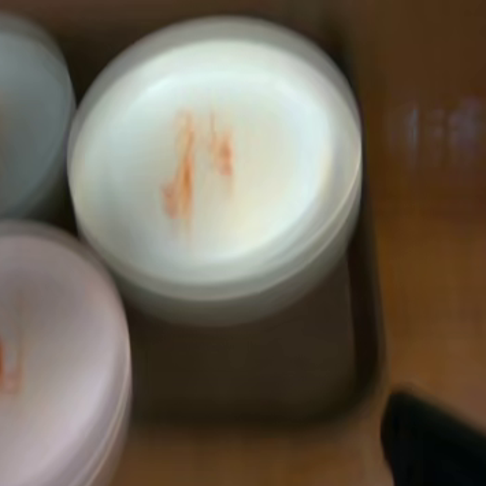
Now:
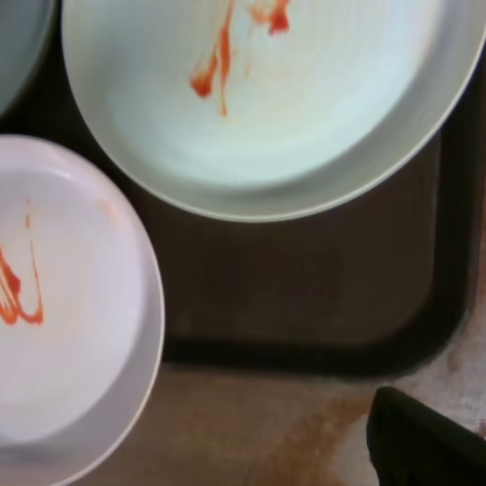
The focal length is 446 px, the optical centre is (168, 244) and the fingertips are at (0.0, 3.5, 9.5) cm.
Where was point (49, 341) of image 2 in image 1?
[22, 412]
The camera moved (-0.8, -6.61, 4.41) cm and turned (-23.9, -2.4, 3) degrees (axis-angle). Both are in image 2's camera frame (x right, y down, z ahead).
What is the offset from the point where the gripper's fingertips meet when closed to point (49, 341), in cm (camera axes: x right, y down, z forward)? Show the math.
Match in image 1: (22, 412)
Lens distortion: small
Without the rotation = (22, 412) rotated by (23.9, 2.4, -3) degrees = (55, 224)
Parallax in y = 224 - 341 = -117 px
Pixels from centre = 224 - 244 = -20 px
Depth = (focal length × move down - pixels from centre × move ahead) / parallax = (446 × (-6.61) - (-20) × 4.41) / (-117) = (-2948.06 - (-88.2)) / (-117) = -2859.86 / (-117) = 24.4 cm
Right of the camera = (x - centre x) × depth / focal length = (49 - 168) × 24.4 / 446 = -6.5 cm
Down from the camera = (y - centre y) × depth / focal length = (341 - 244) × 24.4 / 446 = 5.3 cm
From the fingertips = (right, down, depth) - fingertips = (-6.5, 5.3, 24.4) - (0.0, 3.5, 9.5) = (-6.5, 1.8, 14.9) cm
Between the fingers? no
